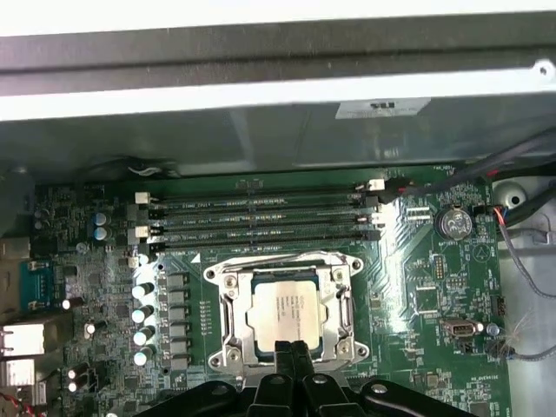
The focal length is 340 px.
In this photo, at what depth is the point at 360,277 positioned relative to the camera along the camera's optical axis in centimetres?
22.3

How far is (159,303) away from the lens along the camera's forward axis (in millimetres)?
219

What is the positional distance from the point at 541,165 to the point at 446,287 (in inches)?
4.57

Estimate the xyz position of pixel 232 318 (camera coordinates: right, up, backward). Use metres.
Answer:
(-0.029, -0.066, -0.215)

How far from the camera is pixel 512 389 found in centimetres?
23.6

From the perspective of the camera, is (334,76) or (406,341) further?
(406,341)

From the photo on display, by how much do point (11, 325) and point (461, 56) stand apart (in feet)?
0.792

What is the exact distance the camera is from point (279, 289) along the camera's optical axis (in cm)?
21.3

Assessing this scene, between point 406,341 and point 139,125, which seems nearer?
point 139,125

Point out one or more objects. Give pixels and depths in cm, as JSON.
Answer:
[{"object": "silvery cpu cover", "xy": [343, 306], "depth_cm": 21.6}, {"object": "green motherboard", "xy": [417, 296], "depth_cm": 22.3}]

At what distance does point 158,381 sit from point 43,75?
19.9 centimetres

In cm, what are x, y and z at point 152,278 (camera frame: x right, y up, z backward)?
(-8.1, -4.2, -22.0)

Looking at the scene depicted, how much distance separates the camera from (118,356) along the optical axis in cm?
21.7

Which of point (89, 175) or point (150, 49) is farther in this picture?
point (89, 175)

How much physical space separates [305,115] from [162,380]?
18.9 centimetres

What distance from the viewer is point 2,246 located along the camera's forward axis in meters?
0.193

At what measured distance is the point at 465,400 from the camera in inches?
8.68

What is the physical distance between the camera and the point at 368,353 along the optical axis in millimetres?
219
